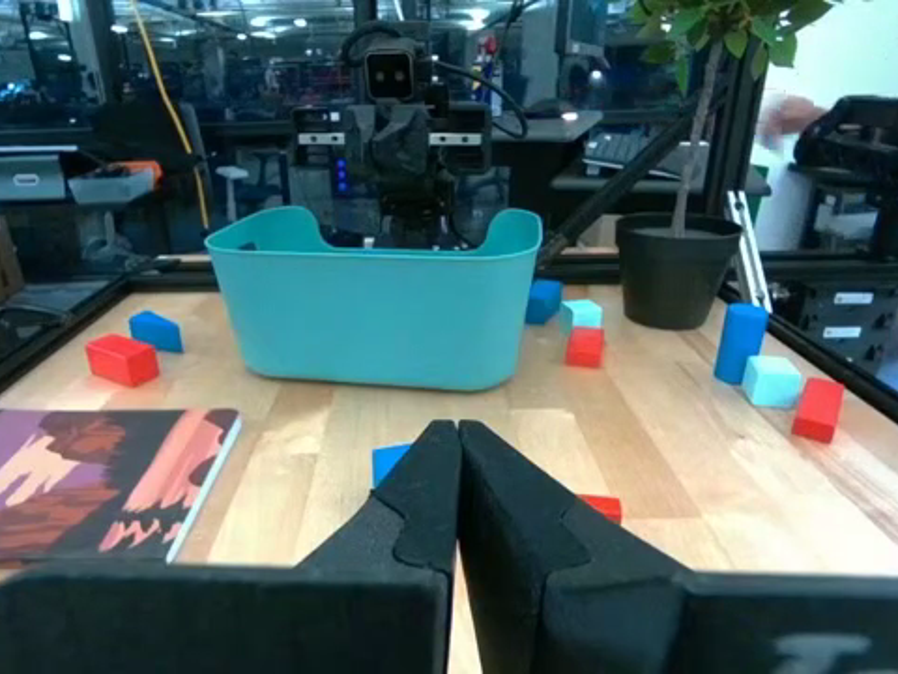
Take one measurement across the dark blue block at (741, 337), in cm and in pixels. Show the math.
Real size ≈ 6.8 cm
Opposite edges: (731, 382), (750, 303)
Apparent size = √((750 - 731)² + (382 - 303)²) = 81 px
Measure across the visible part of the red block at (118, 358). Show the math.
Real size ≈ 6.8 cm
Opposite edges: (87, 348), (158, 372)
Apparent size = √((158 - 87)² + (372 - 348)²) = 75 px
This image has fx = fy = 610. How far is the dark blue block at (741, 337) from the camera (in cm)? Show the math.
Distance = focal length · real size / apparent size = 610 · 6.8 / 81 = 51.2 cm
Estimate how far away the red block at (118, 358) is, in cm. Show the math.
Distance = focal length · real size / apparent size = 610 · 6.8 / 75 = 55.3 cm
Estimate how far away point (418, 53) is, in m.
0.537
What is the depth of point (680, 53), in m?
0.546
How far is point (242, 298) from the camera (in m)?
0.496
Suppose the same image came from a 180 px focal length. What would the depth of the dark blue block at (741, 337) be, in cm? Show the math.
Distance = focal length · real size / apparent size = 180 · 6.8 / 81 = 15.1 cm
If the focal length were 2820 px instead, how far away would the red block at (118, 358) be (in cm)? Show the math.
Distance = focal length · real size / apparent size = 2820 · 6.8 / 75 = 255.7 cm
